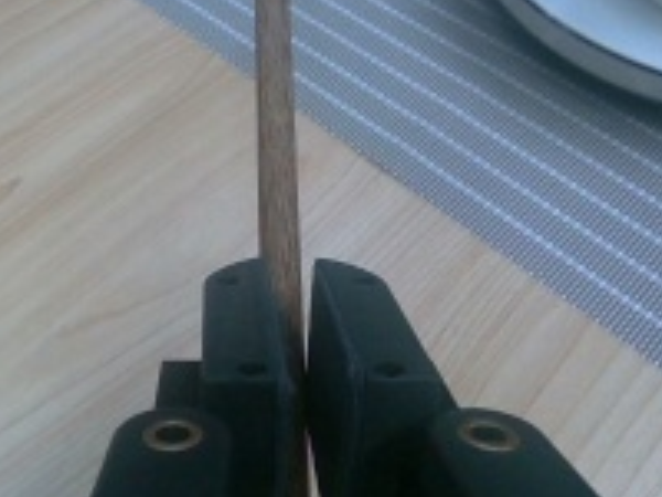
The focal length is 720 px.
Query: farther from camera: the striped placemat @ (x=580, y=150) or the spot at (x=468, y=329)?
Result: The striped placemat @ (x=580, y=150) is more distant.
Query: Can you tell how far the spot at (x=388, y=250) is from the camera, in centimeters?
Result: The depth is 22.7 centimeters.
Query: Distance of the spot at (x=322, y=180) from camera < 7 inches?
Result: No.
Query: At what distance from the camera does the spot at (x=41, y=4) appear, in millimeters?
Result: Its depth is about 279 millimeters.
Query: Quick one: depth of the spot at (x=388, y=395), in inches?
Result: 3.1 inches or so.
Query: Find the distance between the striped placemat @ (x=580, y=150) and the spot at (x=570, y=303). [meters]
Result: It comes to 0.060 meters.
